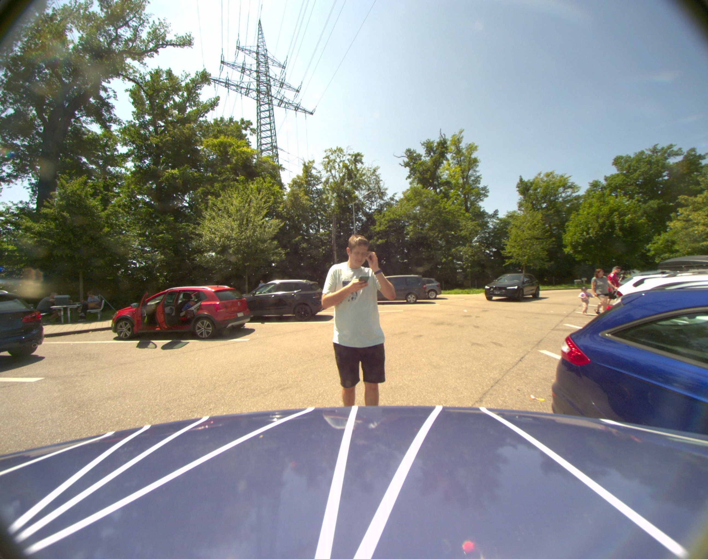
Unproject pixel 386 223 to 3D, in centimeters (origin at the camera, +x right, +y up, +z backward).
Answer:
(337, 636, -2688)

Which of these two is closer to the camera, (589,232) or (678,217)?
(678,217)

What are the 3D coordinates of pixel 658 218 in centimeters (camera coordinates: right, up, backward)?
(5518, 1163, -4529)

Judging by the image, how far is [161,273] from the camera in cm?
1935

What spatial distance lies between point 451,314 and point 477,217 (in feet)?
92.3

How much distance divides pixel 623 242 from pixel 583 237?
2.87 metres

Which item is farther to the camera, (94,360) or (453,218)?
(453,218)

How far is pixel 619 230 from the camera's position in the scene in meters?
23.4

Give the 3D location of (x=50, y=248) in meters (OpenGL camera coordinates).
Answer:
(-13.56, 1.51, -11.08)

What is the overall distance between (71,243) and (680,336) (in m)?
17.7

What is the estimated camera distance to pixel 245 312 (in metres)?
8.00

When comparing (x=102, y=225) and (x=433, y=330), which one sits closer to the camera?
(x=433, y=330)

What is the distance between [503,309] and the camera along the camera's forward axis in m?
12.0

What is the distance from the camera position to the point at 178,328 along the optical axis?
7.13 meters

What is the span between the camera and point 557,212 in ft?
130

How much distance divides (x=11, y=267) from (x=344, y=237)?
987 inches

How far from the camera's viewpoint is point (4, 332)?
504 centimetres

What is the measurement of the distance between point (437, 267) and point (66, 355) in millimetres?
28179

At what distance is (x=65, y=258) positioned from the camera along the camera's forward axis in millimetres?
11169

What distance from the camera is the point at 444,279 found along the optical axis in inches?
1264

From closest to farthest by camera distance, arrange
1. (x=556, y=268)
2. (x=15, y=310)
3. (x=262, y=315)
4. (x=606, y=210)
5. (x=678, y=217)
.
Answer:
(x=15, y=310) < (x=262, y=315) < (x=678, y=217) < (x=606, y=210) < (x=556, y=268)

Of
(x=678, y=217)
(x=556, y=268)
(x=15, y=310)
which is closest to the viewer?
(x=15, y=310)

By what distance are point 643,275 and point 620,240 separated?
60.2ft
